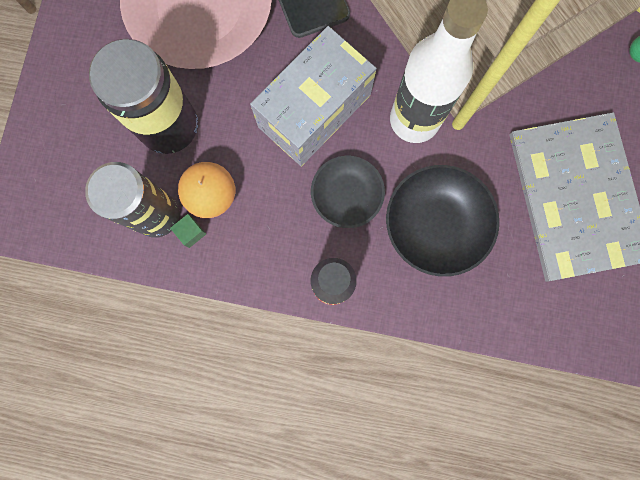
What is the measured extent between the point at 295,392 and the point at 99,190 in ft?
3.376

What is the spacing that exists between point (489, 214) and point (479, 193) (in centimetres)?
2.6

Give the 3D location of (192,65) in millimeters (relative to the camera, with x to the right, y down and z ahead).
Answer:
(-147, -201, 623)

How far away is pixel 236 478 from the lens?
4.529 feet

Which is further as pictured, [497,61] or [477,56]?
[477,56]

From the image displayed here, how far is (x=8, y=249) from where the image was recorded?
0.617 metres

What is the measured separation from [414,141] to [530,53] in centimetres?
17.1

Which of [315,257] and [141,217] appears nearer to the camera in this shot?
[141,217]

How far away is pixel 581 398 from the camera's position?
55.21 inches

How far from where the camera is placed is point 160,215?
1.818 ft

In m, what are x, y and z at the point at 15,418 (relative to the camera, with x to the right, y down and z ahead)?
(-0.790, 0.463, 1.403)

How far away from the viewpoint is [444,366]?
4.641 ft

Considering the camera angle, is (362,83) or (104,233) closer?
(362,83)

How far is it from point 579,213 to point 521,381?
36.39 inches

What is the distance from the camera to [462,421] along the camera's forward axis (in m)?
1.396

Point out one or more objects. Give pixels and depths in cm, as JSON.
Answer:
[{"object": "bottle", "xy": [333, 281], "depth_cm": 50.2}]

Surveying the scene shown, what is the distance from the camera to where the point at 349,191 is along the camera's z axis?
2.033 feet

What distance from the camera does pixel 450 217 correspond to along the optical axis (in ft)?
2.019
